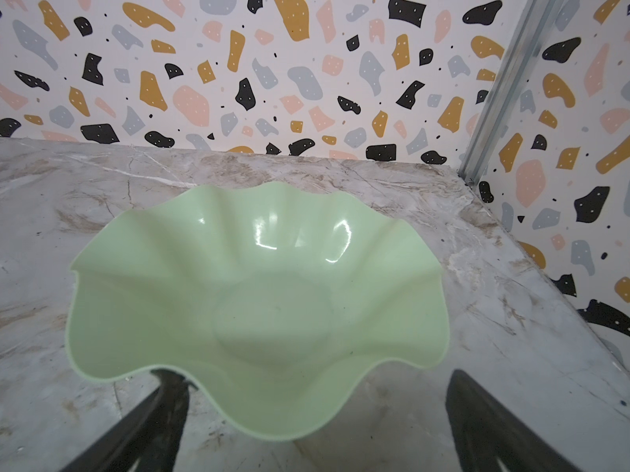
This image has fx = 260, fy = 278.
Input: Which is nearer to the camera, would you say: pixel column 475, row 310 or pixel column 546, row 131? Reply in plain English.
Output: Pixel column 475, row 310.
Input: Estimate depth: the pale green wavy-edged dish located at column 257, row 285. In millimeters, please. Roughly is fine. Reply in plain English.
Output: 237mm or so.
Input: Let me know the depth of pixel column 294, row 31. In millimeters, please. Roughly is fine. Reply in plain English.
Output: Pixel column 294, row 31 sits about 379mm away.
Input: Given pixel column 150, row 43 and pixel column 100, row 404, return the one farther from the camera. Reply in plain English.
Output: Pixel column 150, row 43, I'd say.
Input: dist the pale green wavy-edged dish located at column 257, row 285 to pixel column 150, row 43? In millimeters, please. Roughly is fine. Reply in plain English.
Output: roughly 390mm
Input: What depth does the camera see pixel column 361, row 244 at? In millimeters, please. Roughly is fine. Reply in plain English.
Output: 233mm, roughly.
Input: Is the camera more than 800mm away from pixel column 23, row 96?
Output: No
